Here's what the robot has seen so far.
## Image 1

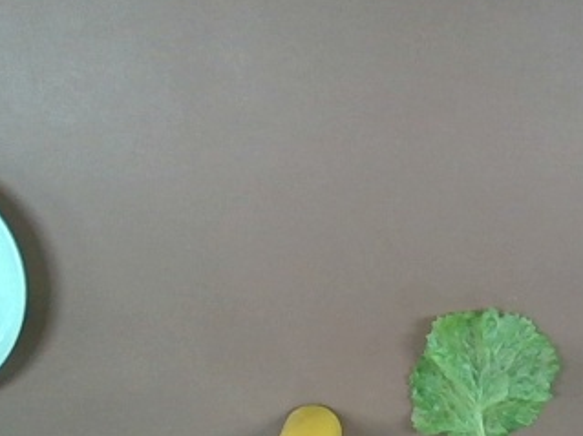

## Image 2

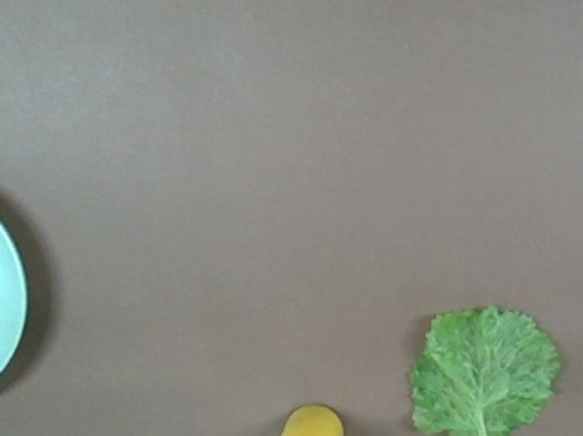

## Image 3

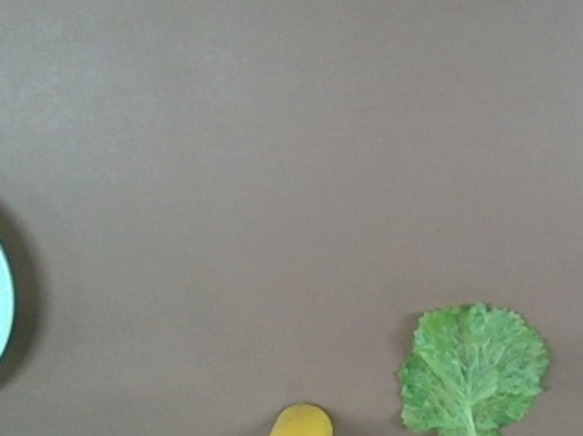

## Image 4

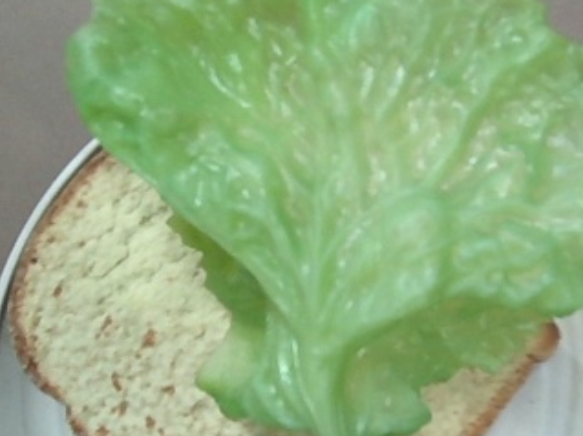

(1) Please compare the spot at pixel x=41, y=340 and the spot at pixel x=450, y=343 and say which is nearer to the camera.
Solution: the spot at pixel x=450, y=343
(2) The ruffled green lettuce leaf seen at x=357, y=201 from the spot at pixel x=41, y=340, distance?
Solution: approximately 127 mm
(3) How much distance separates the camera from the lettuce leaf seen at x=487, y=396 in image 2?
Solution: approximately 529 mm
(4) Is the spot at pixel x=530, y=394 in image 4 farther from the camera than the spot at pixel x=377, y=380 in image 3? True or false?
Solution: false
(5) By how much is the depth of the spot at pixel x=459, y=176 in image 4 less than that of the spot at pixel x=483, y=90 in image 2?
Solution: 392 mm
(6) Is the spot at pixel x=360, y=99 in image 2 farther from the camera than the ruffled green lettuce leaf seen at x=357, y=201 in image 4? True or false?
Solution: true
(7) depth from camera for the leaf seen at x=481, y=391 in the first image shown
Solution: approximately 532 mm
